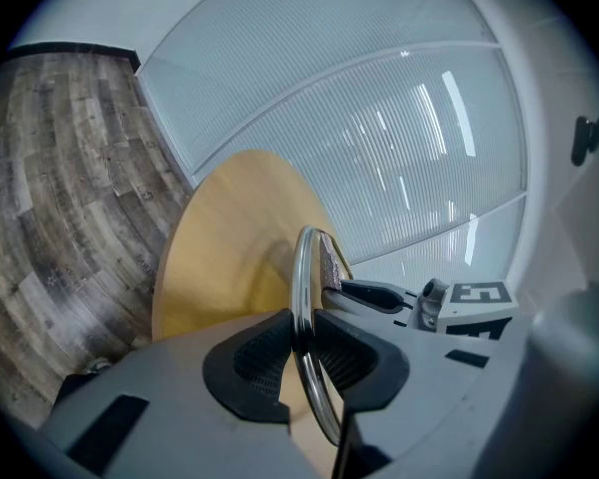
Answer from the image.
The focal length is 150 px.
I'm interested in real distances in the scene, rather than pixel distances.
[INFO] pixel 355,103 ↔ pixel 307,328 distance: 89.5 centimeters
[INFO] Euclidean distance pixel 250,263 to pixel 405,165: 88.2 centimeters
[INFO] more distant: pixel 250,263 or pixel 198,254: pixel 250,263
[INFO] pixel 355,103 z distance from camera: 55.7 centimeters
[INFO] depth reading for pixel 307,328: 9.8 centimeters
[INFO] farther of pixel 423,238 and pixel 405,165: pixel 423,238
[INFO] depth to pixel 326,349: 8.3 centimeters
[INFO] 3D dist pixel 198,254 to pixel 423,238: 113.4 centimeters
